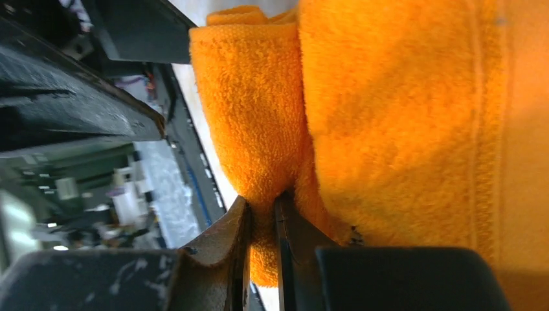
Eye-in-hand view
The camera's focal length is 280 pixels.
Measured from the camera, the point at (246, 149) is 11.1 centimeters away.
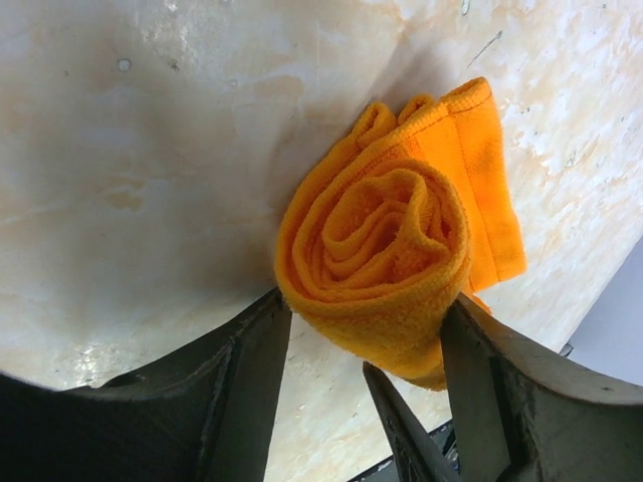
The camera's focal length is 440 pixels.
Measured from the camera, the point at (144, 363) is 13.1 centimeters away.
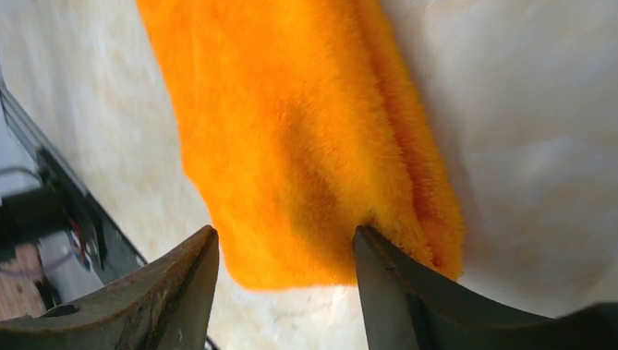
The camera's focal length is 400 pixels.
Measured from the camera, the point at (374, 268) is 11.6 centimeters away.
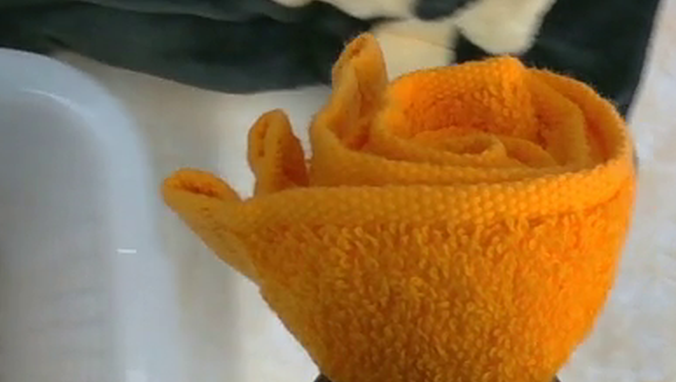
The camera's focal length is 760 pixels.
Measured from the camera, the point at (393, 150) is 10.4 centimeters away.
